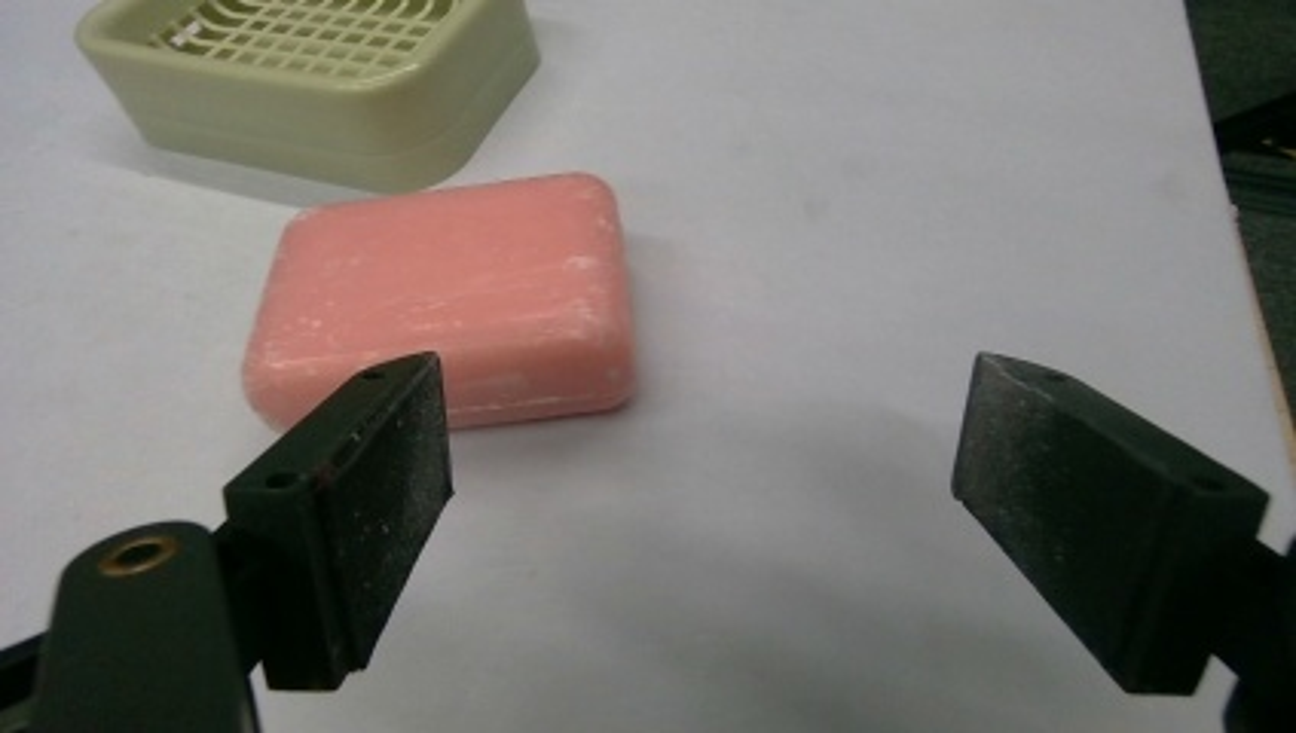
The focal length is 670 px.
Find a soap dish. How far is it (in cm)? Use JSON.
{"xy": [349, 93], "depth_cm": 17.0}
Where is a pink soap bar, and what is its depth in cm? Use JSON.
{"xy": [466, 273], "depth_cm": 13.4}
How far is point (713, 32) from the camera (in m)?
0.230
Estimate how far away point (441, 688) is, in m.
0.118
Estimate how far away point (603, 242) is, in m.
0.137
